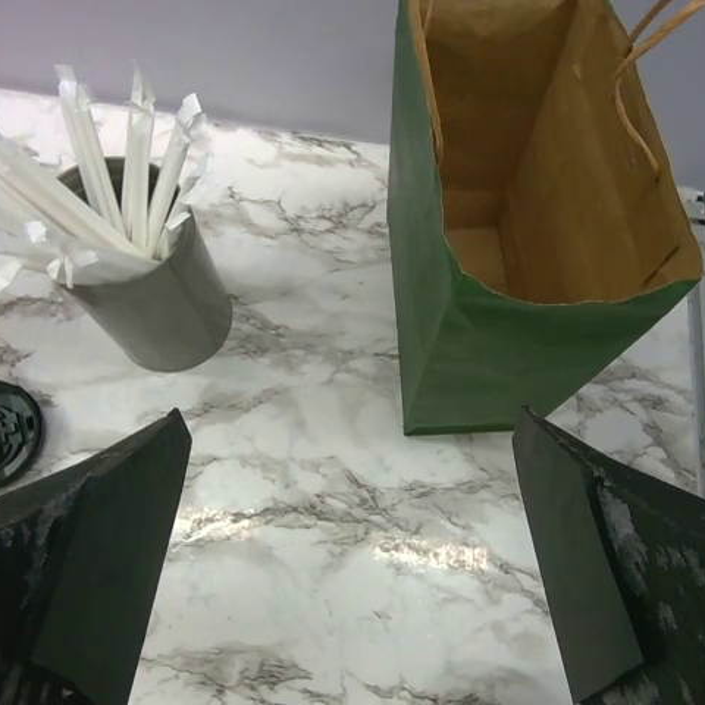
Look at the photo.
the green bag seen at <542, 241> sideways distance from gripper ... Right: 5.5 inches.
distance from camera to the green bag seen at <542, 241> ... 17.6 inches.
